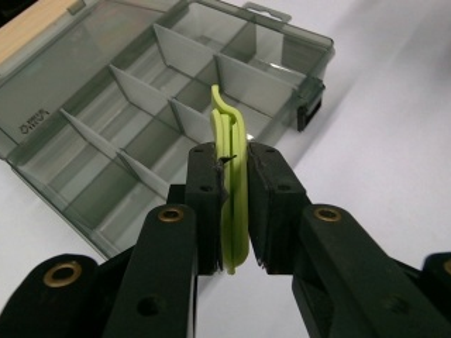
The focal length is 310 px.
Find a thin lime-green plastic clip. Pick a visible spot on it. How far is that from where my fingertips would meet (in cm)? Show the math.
Where the fingertips would meet: pixel (237, 189), depth ≈ 11.4 cm
Thin lime-green plastic clip: pixel (227, 116), depth ≈ 9.7 cm
Forward = object depth − fingertip depth = 9.7 − 11.4 = -1.7 cm
Right of the fingertips ≈ -0.4 cm
Down from the fingertips ≈ -2.4 cm
Straight-line distance = √(forward² + right² + down²) = √((-1.7)² + (-0.4)² + (-2.4)²) = 3.0 cm
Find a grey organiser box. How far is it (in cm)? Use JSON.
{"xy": [89, 110], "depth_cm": 23.6}
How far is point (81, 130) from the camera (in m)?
0.221
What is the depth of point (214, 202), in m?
0.079
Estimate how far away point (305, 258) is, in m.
0.076
